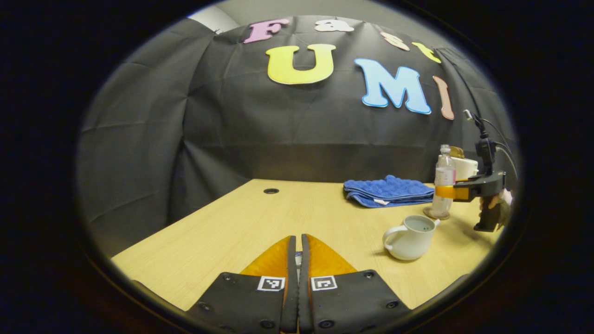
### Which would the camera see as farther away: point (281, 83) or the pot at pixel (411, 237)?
Point (281, 83), by depth.

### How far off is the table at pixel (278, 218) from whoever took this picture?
Depth: 33.6 cm.

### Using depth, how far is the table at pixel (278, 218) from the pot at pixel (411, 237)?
Straight line: 28.4 cm.

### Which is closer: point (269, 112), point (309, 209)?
The nearer one is point (309, 209).

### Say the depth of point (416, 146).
Roughly 52.0 cm.

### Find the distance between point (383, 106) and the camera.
It's roughly 51.5 cm from the lens.

